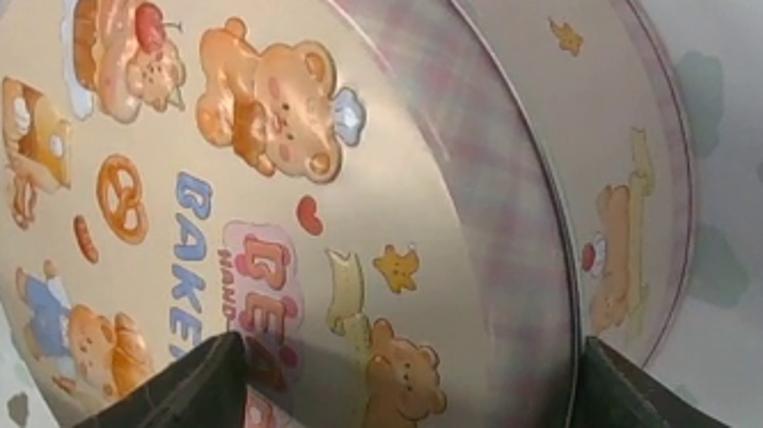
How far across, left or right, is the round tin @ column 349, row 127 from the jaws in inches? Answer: Left: 0.3 inches.
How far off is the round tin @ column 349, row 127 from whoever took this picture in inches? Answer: 4.8 inches.
